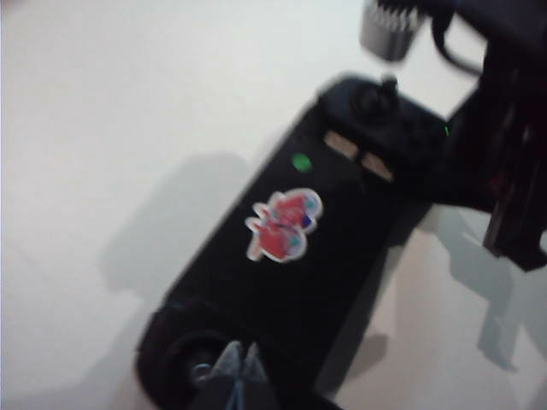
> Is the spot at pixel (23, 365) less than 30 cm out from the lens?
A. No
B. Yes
B.
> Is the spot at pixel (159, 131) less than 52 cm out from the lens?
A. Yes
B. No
A.
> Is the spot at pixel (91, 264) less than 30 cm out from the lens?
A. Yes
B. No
A.
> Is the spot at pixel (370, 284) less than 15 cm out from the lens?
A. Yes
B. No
B.
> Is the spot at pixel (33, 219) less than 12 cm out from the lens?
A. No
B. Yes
A.
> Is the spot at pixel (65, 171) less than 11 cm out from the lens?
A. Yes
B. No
B.
